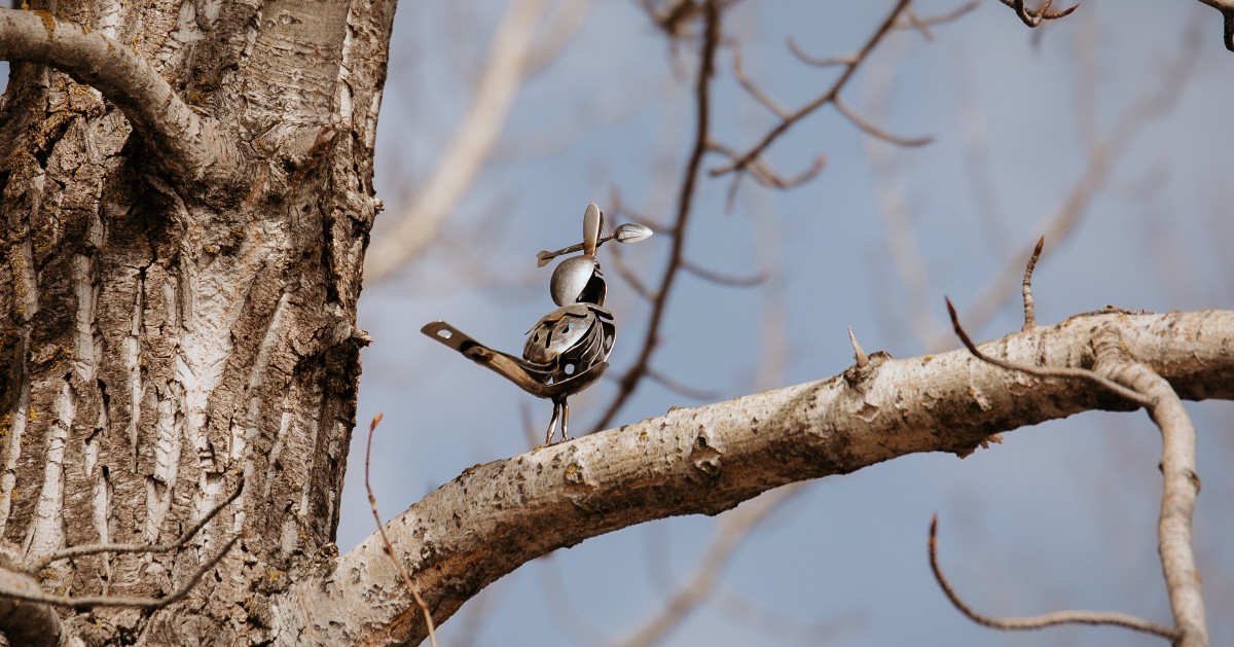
Prompt: Hey, how wide's the curved branch near [1036, 618] (m)? Round it. Just the number.
Response: 0.01

Prompt: Depth to the curved branch near [1036, 618], please. Report lengths in m. Round it. Just the number.
Response: 1.18

